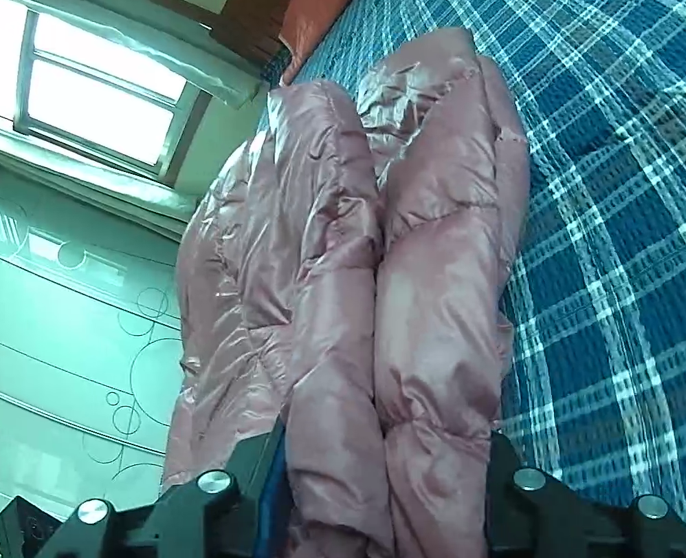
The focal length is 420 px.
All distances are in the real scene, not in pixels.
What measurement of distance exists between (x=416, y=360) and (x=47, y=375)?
2249 millimetres

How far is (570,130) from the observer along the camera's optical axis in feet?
0.503

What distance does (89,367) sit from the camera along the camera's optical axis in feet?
6.139

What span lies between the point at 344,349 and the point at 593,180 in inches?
4.35

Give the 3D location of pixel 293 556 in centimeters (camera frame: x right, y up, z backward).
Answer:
(-1.3, -6.9, -8.9)

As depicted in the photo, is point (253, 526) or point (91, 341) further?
point (91, 341)

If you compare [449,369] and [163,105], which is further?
[163,105]

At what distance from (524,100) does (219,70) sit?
1689 millimetres

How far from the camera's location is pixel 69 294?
198.7cm

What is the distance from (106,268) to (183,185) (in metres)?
0.669

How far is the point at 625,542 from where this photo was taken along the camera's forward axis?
0.057 m

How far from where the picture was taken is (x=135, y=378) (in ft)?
6.559

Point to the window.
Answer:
[86, 87]

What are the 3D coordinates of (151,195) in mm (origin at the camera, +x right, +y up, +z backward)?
(-1102, 485, -2223)

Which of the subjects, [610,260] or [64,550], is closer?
[64,550]

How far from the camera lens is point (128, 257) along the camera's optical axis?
2323mm

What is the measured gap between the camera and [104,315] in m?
2.067

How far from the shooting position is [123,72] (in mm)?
1837
